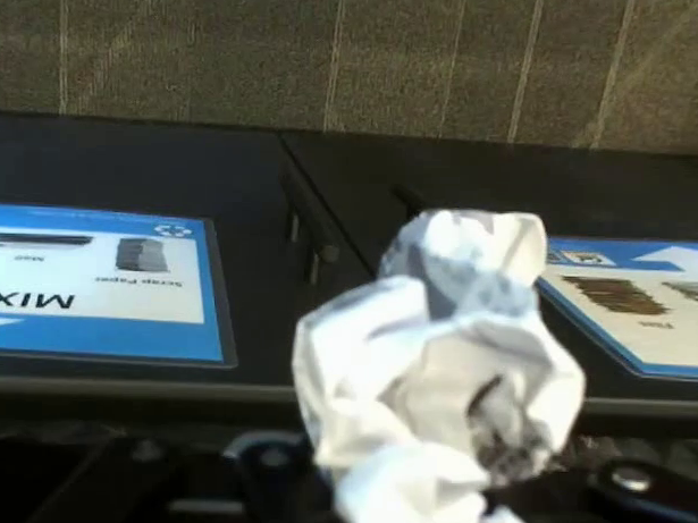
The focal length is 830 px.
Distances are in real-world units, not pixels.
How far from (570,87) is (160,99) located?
0.48m

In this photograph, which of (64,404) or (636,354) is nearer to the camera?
(64,404)

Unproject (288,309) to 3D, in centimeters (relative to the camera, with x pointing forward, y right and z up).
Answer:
(42.5, -3.1, -2.4)

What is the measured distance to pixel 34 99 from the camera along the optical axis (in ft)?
3.01

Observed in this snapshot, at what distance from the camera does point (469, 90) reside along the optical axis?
1009 millimetres

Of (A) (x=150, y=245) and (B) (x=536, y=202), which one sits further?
(B) (x=536, y=202)

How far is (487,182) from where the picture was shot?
782 millimetres

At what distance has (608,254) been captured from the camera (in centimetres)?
59.6

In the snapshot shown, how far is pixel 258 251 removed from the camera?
50.6 cm

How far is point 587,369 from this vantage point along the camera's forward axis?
40.8 centimetres

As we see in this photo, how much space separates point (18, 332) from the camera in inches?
13.85

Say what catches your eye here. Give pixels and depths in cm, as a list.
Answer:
- crumpled paper wad [438,381]: 11.9 cm

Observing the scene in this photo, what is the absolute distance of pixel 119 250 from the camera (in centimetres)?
47.1

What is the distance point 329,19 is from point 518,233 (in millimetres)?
859

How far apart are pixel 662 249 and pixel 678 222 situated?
0.315 feet

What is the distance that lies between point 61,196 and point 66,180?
42 millimetres

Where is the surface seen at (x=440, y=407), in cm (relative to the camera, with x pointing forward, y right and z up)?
(12.0, 1.3, -2.1)
